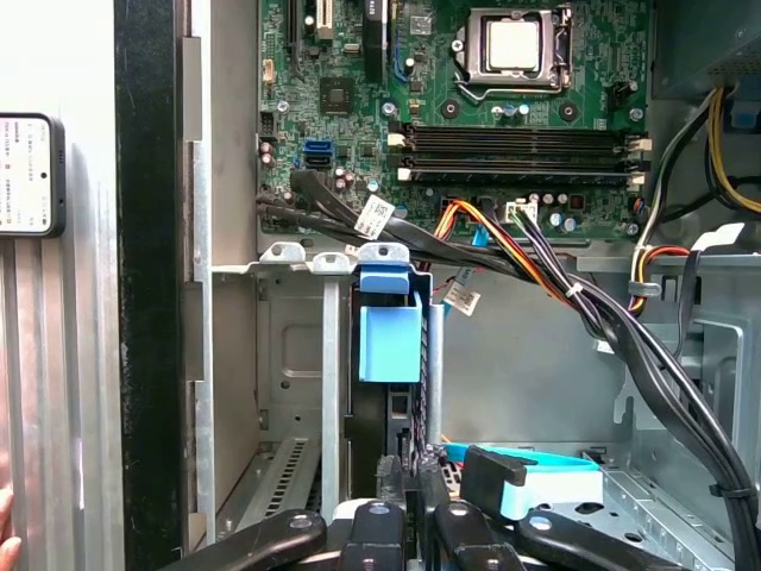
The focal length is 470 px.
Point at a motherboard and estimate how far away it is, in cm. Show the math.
Pixel: (423, 104)
Endpoints: (260, 120), (645, 120)
Size in pixels = 645 - 260 = 385 px
Physical size ~ 24.2 cm
Distance from the camera = focal length * physical size / size in pixels = 470 * 24.2 / 385 = 29.5 cm
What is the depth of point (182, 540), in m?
0.148
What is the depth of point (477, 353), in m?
0.324
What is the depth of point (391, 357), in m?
0.162
